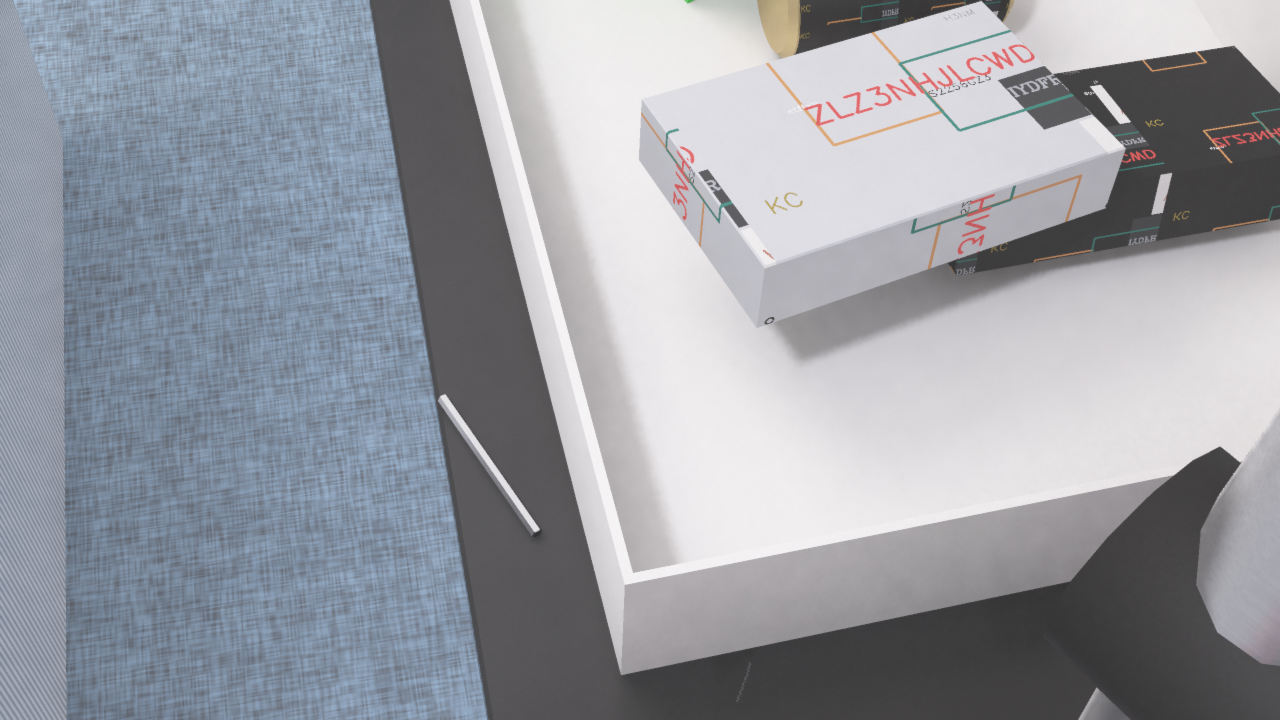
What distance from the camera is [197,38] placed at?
2.026 m

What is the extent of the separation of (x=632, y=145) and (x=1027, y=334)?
21.6 cm

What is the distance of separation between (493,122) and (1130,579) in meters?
0.424

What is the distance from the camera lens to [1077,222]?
2.510 feet

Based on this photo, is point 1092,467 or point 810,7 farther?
point 810,7

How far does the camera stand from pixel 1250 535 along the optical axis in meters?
0.422

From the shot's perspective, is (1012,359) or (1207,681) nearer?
(1207,681)

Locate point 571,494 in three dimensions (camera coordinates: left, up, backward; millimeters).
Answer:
(29, -58, -719)

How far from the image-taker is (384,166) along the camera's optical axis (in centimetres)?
191.0

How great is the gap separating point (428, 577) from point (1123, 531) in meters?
1.203

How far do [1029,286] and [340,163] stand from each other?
125.3 centimetres

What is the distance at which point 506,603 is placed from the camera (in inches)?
27.03

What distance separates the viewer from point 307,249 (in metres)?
1.834

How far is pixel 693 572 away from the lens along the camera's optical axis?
2.013 feet

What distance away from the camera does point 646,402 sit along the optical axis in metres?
0.744

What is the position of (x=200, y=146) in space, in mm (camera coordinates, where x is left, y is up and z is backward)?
(505, 246, -1921)

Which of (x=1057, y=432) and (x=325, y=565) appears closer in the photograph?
(x=1057, y=432)
